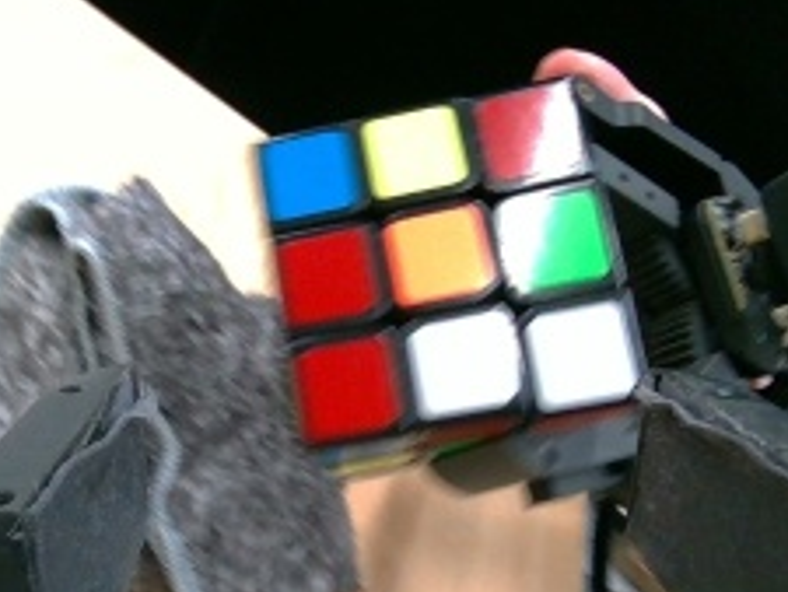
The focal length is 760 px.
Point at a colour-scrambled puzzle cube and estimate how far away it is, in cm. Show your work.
Position in the image: (436, 204)
Endpoints: (284, 311), (617, 243)
Size in pixels = √((617 − 284)² + (311 − 243)²) = 340 px
Real size ≈ 6.0 cm
Depth = focal length × real size ÷ size in pixels = 760 × 6.0 ÷ 340 = 13.4 cm
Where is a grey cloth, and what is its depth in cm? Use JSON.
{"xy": [99, 292], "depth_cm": 19.6}
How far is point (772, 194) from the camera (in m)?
0.18
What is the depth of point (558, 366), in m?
0.13
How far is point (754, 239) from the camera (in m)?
0.19
